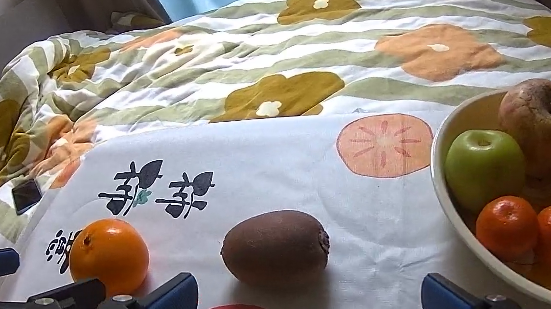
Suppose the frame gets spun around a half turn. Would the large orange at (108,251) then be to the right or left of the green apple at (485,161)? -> right
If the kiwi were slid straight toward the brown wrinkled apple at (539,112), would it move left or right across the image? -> right
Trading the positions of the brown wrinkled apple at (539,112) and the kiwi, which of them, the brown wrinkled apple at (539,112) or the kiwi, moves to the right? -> the kiwi
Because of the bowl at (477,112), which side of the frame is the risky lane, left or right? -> right
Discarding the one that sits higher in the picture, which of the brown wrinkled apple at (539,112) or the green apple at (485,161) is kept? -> the green apple
